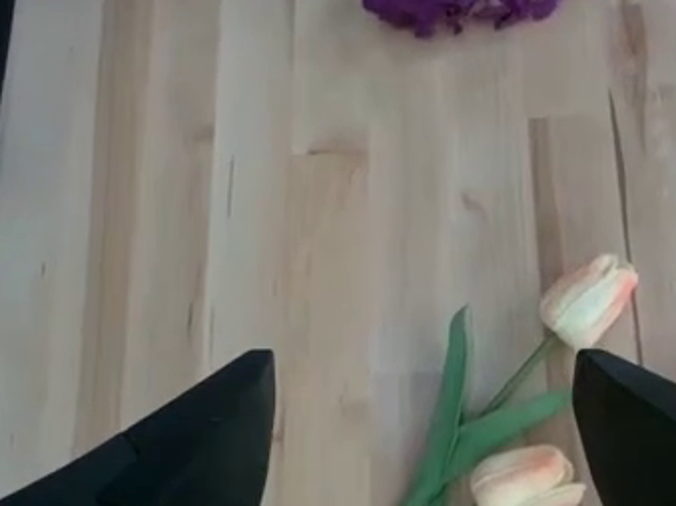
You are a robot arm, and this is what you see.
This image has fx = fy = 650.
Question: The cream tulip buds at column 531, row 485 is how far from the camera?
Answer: 0.27m

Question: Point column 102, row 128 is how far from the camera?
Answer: 0.40m

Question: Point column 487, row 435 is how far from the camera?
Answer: 0.29m

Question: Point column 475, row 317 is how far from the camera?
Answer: 0.32m

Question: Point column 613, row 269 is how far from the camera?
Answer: 0.29m

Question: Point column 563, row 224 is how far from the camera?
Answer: 0.33m

